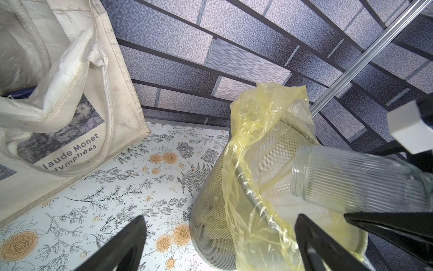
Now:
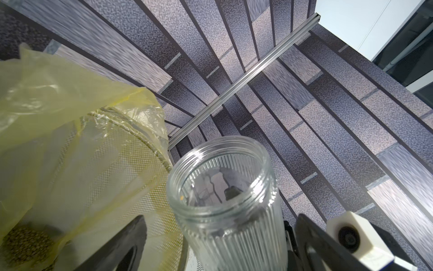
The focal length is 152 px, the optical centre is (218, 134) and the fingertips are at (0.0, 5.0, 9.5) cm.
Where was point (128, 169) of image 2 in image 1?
[284, 152]
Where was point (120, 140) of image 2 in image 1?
[279, 130]
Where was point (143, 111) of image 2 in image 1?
[295, 104]
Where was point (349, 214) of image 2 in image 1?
out of view
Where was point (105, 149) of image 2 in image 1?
[270, 137]
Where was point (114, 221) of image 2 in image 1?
[271, 193]
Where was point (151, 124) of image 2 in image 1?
[301, 114]
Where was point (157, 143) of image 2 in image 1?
[306, 129]
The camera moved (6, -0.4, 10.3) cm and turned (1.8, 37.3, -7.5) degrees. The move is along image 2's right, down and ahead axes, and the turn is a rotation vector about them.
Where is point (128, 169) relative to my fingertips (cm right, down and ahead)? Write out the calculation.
In image 1: (284, 152)
Lens distortion: small
With the camera's turn undone = (284, 152) rotated by (-1.8, -37.3, 7.5) degrees = (178, 158)
Shift in x = 178 - 128 = 50 px
Pixels from centre = 178 - 218 = -40 px
Depth = (focal length × move right - pixels from centre × move ahead) / shift = (152 × 6 - (-40) × 10.3) / 50 = (912 - (-412)) / 50 = 1324 / 50 = 26.5 cm
Right of the camera ≈ -15.8 cm
Down from the camera ≈ 5.7 cm
From the fingertips = (right, down, depth) - fingertips = (-15.8, 5.7, 26.5) - (0.0, 5.0, 9.5) = (-15.8, 0.7, 17.0) cm
Between the fingers? no
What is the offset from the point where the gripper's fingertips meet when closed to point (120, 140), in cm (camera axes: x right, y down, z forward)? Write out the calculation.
In image 1: (279, 130)
Lens distortion: small
With the camera's turn undone = (279, 130) rotated by (-1.8, -37.3, 7.5) degrees = (176, 136)
Shift in x = 176 - 120 = 56 px
Pixels from centre = 176 - 218 = -42 px
Depth = (focal length × move right - pixels from centre × move ahead) / shift = (152 × 6 - (-42) × 10.3) / 56 = (912 - (-432.6)) / 56 = 1344.6 / 56 = 24.0 cm
Right of the camera = (x - centre x) × depth / focal length = (120 - 218) × 24.0 / 152 = -15.5 cm
Down from the camera = (y - centre y) × depth / focal length = (140 - 134) × 24.0 / 152 = 0.9 cm
From the fingertips = (right, down, depth) - fingertips = (-15.5, 0.9, 24.0) - (0.0, 5.0, 9.5) = (-15.5, -4.1, 14.5) cm
Between the fingers? no
